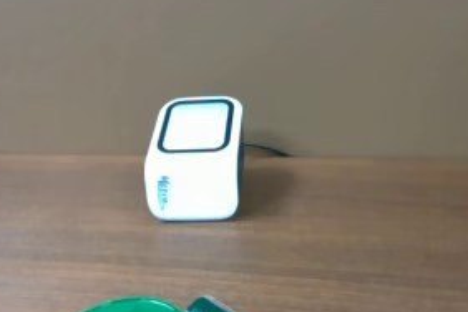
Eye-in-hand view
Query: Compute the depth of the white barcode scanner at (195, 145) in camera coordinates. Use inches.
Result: 20.6 inches
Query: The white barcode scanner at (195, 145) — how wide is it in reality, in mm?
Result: 91 millimetres
